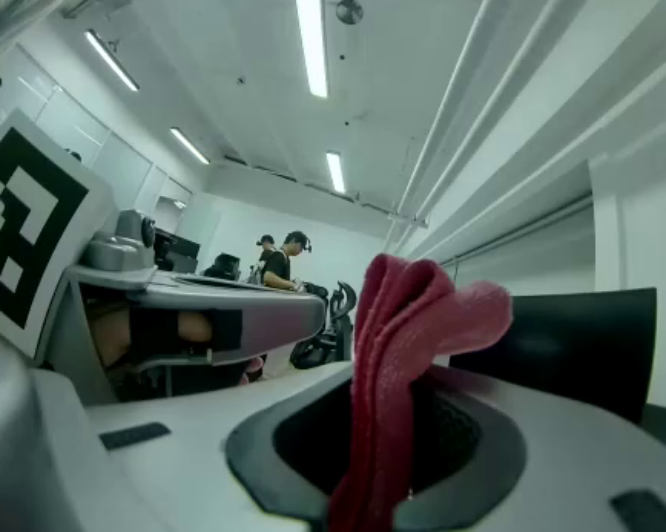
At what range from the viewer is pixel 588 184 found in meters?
0.545

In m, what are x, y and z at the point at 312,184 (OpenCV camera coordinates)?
(-0.458, -1.669, 4.656)

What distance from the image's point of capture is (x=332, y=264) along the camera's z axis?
15.167ft

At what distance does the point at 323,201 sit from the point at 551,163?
14.479 ft

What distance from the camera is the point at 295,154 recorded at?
13.044ft

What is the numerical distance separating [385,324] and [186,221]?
5.846 metres

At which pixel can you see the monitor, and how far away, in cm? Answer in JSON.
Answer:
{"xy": [574, 339], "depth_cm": 25.8}

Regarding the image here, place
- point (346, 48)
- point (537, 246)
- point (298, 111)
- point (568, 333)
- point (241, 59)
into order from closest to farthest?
1. point (568, 333)
2. point (537, 246)
3. point (346, 48)
4. point (241, 59)
5. point (298, 111)

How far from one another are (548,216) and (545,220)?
27 mm

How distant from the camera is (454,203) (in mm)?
1682

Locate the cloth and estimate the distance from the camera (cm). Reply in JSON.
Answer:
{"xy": [399, 387], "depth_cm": 8.0}

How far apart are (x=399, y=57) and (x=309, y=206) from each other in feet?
11.467

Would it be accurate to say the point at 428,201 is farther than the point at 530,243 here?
Yes

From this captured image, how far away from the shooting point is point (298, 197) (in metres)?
4.866

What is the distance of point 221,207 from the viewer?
486.7 cm

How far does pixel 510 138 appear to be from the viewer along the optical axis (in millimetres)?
879

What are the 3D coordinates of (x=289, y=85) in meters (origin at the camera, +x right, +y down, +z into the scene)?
(-0.619, -2.176, 2.390)

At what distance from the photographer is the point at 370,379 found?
0.084 meters

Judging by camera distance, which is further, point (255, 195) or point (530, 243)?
point (255, 195)
